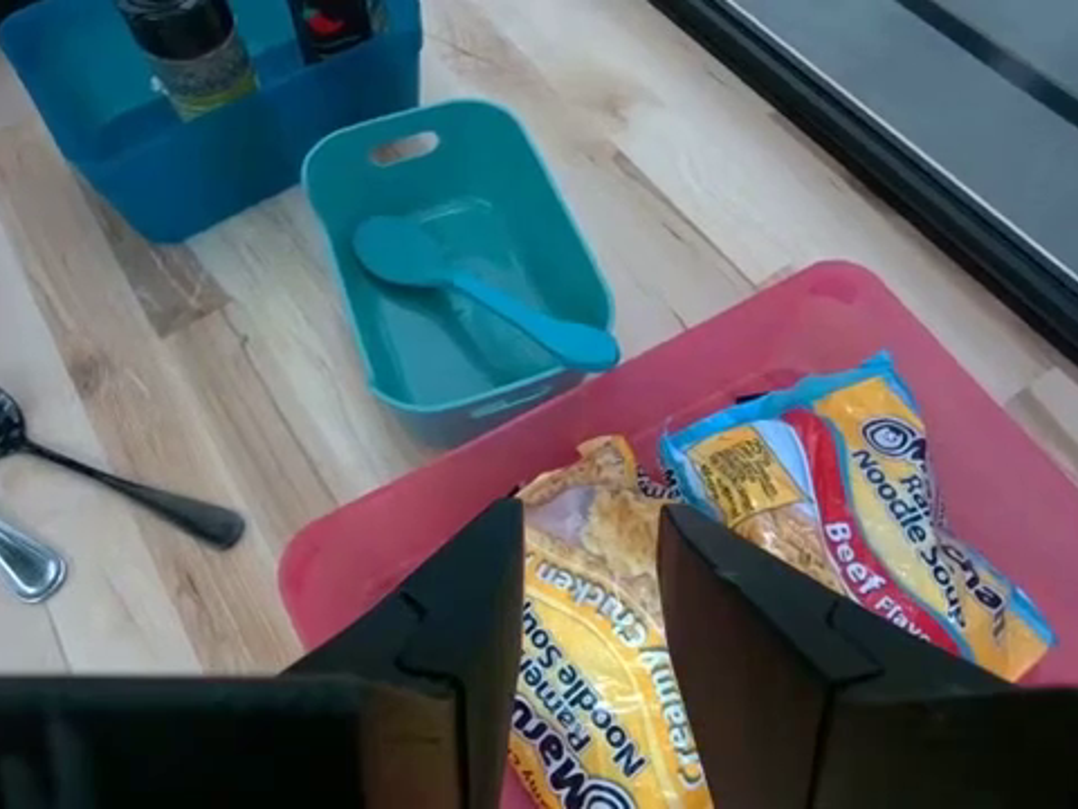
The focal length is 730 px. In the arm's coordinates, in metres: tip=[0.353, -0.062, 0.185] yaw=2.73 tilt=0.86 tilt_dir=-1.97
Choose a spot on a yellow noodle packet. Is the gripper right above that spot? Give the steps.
Yellow noodle packet: pixel (598, 652)
Going straight down, the gripper lands at: (563, 682)
Offset right in the picture ≈ 0.012 m
Offset up in the picture ≈ 0.010 m
Picture right, in the arm's axes = (cos(yaw), sin(yaw)) = (cos(2.73), sin(2.73)) = (-0.916, 0.400)
Picture up, in the arm's axes = (-sin(yaw), cos(yaw)) = (-0.400, -0.916)
Move = offset right * picture right + offset up * picture up = 0.012 * (-0.916, 0.400) + 0.010 * (-0.400, -0.916) = (-0.015, -0.004) m
Goal = tip + move = (0.353, -0.062) + (-0.015, -0.004) = (0.338, -0.066) m
Distance to move = sqrt((-0.015)^2 + (-0.004)^2) = 0.016 m
Lined up (within 0.02 m)? 0.016 < 0.02, so yes
